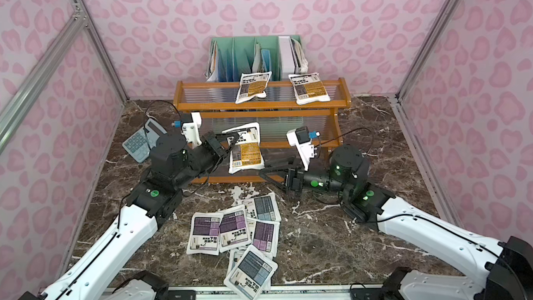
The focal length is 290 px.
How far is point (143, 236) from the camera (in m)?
0.509
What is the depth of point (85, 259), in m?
0.449
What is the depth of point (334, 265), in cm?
81.3
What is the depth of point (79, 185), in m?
0.978
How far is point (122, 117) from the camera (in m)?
1.179
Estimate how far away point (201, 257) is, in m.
0.832
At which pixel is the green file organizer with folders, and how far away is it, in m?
(233, 56), 1.086 m
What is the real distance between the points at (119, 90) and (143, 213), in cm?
83.4
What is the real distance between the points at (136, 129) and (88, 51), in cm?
32.4
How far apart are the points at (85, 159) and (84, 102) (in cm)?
20.1
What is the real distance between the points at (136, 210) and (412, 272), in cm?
61.3
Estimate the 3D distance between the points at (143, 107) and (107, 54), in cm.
24.6
